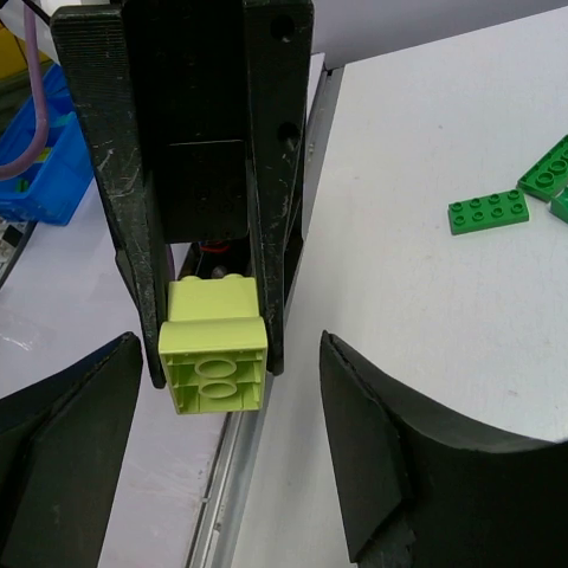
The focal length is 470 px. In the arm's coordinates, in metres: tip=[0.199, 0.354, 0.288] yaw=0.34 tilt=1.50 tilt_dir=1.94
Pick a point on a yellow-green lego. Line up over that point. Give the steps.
Yellow-green lego: at (214, 340)
Spot straight below the gripper: (230, 342)
Gap right in the picture ≈ 0.000 m
Gap up in the picture ≈ -0.004 m
Picture right, in the arm's axes = (cos(yaw), sin(yaw)) = (cos(0.34), sin(0.34)) = (0.943, 0.333)
Picture up, in the arm's axes = (-sin(yaw), cos(yaw)) = (-0.333, 0.943)
Move = gap right × picture right + gap up × picture up = 0.000 × (0.943, 0.333) + (-0.004) × (-0.333, 0.943) = (0.001, -0.004) m
Goal = tip + move = (0.199, 0.354) + (0.001, -0.004) = (0.200, 0.350) m
Distance to move = √(0.001² + (-0.004)²) = 0.004 m
Lined up before moving (within 0.02 m)? 0.004 < 0.02, so yes
